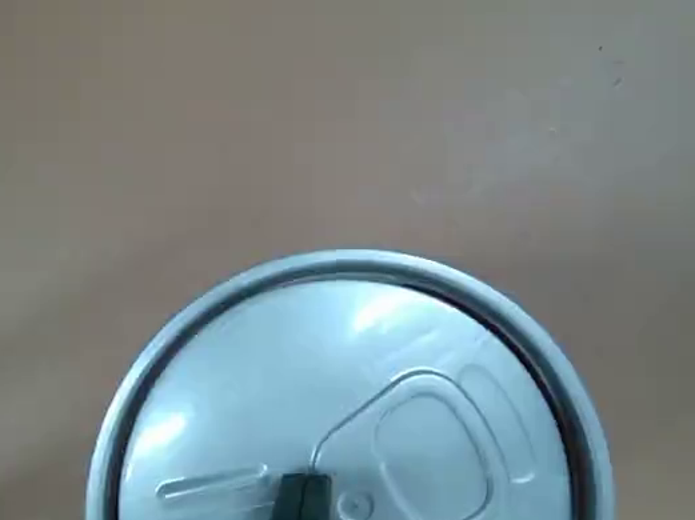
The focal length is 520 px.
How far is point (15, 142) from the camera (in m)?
0.361
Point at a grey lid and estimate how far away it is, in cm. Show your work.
Position in the image: (346, 374)
Endpoints: (115, 401), (604, 446)
Size in the image = √((604 − 115)² + (446 − 401)²) = 491 px
Actual size ≈ 15.6 cm
Depth = focal length × actual size / size in the image = 520 × 15.6 / 491 = 16.5 cm
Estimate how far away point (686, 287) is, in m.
0.363
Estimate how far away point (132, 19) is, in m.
0.367
